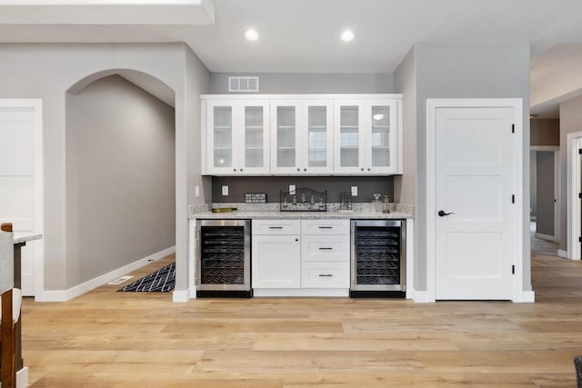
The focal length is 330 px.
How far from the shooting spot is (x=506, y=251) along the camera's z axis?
11.4 ft

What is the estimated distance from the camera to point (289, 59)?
3.90 metres

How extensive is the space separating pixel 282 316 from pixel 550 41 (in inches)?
157

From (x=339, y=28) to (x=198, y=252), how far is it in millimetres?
2734

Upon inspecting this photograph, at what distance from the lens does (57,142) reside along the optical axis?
11.5ft

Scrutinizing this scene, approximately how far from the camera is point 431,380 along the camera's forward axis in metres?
2.04

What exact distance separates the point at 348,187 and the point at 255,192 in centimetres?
123

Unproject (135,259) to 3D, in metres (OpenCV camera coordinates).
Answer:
(-2.32, 0.97, 4.88)

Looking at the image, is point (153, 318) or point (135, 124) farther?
point (135, 124)

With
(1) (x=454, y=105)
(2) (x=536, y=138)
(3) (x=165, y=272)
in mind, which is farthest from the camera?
(2) (x=536, y=138)

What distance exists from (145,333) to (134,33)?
9.23 feet

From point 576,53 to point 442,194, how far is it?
2.92 m

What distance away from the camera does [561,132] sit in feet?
19.2

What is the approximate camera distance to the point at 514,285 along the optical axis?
136 inches

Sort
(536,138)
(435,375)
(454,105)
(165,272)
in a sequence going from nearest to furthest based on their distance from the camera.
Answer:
(435,375)
(454,105)
(165,272)
(536,138)

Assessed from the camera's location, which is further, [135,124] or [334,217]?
[135,124]

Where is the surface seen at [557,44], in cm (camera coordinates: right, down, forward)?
(304, -171, 373)

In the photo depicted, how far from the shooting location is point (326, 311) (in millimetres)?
3209

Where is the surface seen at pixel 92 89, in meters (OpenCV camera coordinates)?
(-2.37, -1.25, 3.92)

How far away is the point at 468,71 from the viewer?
3.51 metres

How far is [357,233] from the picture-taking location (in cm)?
360

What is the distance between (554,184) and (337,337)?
7.47m

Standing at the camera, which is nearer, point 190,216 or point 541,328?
point 541,328
